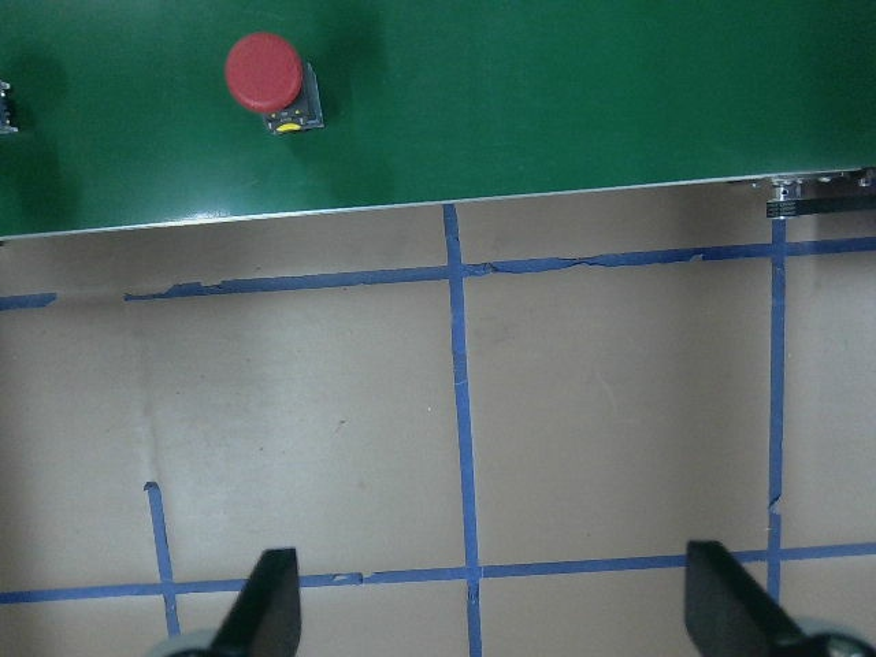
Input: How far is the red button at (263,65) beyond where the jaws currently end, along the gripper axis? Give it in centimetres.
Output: 18.9
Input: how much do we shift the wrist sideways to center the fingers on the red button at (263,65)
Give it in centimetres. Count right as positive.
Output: -10.4
